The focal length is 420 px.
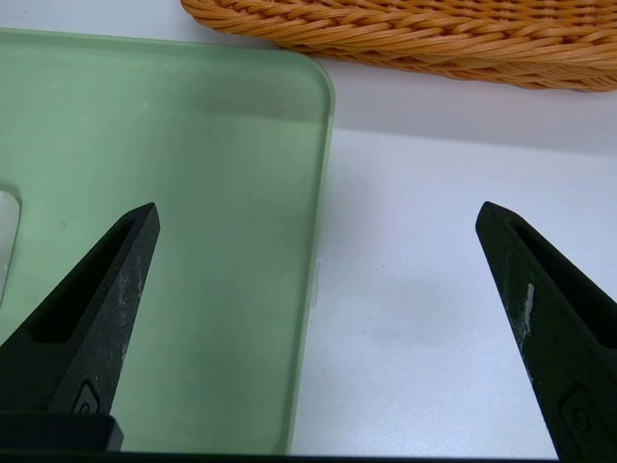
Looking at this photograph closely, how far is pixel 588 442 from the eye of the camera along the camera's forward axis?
7.4cm

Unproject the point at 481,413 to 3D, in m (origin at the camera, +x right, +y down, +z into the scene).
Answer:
(0.099, 0.105, 0.245)

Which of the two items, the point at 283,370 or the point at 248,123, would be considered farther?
the point at 248,123

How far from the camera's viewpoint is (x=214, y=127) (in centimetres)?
27.1

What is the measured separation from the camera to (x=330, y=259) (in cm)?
26.0

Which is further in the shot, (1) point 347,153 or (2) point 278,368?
(1) point 347,153

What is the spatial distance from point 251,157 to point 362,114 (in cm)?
7.7

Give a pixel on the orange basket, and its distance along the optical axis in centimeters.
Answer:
[445,38], 18.5 centimeters

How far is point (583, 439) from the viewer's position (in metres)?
0.07

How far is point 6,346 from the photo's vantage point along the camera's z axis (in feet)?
0.22

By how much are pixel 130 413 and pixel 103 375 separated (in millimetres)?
199

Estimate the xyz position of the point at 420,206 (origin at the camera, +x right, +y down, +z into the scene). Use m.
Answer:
(0.068, -0.016, 0.264)

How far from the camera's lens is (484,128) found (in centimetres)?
27.1

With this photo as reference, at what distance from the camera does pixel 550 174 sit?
0.27 m

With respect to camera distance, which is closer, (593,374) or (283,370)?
(593,374)

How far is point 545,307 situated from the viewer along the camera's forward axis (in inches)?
3.45

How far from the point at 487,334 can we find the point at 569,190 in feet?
0.33

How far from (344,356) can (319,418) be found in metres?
0.04
